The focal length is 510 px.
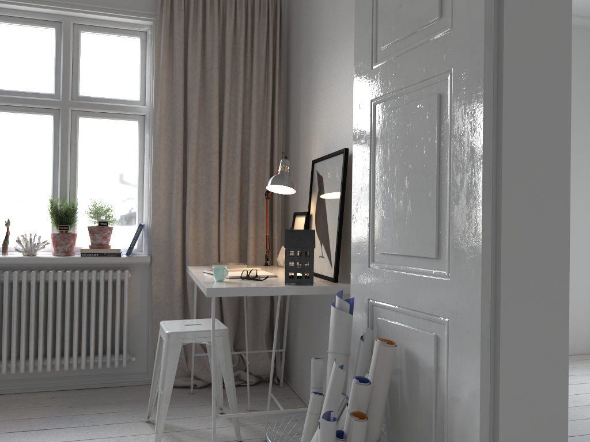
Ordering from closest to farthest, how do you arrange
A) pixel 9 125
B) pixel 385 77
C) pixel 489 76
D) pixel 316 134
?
pixel 489 76 < pixel 385 77 < pixel 316 134 < pixel 9 125

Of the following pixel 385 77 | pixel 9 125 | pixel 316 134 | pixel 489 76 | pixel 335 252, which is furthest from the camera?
pixel 9 125

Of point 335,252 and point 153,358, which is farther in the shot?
point 153,358

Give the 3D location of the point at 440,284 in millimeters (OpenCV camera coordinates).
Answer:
(426, 190, 1495)

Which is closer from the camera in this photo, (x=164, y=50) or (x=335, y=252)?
(x=335, y=252)

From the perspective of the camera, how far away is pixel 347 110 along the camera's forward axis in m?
2.45

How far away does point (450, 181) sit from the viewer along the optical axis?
1.47 metres

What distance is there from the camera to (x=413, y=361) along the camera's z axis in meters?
1.60

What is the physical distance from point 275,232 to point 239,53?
1207mm

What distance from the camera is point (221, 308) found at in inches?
132

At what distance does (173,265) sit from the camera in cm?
322

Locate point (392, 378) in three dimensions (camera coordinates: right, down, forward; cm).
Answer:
(32, 53, 170)

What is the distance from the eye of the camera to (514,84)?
4.52 feet

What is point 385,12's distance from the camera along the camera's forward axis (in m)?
1.78

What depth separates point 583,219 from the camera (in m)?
4.27

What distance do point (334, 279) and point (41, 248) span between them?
1.91 m

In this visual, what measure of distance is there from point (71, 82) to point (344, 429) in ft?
9.04

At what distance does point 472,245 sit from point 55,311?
2.68m

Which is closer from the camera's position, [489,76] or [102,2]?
[489,76]

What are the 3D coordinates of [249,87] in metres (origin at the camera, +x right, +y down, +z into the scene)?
(-0.30, -0.88, 3.43)

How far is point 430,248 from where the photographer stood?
1541 millimetres

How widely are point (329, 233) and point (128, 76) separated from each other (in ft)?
6.21

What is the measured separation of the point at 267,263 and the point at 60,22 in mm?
2024
